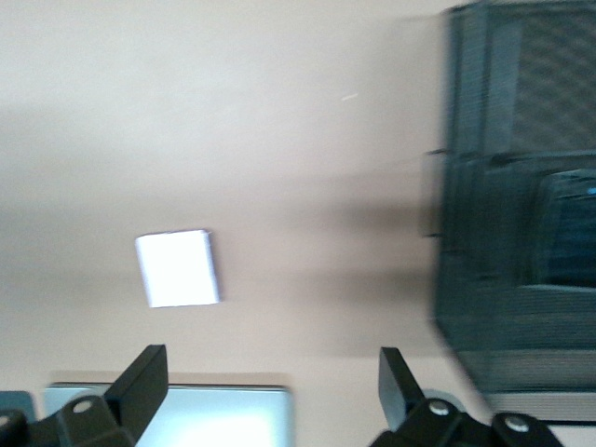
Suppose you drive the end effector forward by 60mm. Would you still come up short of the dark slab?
Yes.
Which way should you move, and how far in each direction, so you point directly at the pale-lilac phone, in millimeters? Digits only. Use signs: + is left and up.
[94, -214]
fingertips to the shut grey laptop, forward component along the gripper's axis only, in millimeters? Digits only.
263
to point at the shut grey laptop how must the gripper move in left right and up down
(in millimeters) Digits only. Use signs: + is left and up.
[151, -210]
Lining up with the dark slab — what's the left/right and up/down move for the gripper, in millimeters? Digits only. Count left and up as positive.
[-202, 43]
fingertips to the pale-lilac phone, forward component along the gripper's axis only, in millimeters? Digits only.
260
